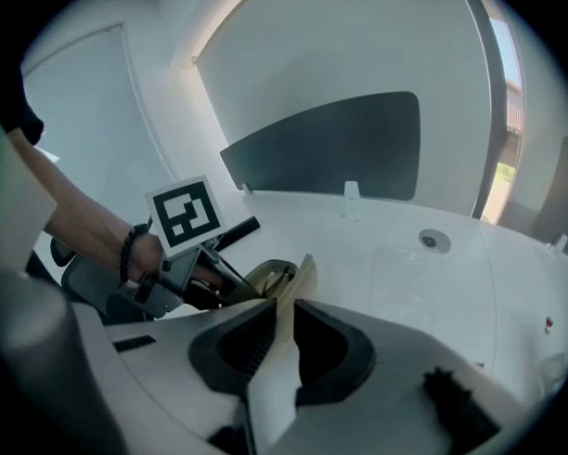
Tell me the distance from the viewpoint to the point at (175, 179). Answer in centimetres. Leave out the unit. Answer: 75.1
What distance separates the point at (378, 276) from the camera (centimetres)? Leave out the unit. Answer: 19.1
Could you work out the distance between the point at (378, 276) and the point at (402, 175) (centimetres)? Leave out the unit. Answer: 23.4
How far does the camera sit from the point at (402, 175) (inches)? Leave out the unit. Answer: 9.8
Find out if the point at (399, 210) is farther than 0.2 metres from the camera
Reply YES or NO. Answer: YES
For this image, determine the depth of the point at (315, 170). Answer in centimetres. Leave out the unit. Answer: 40.0
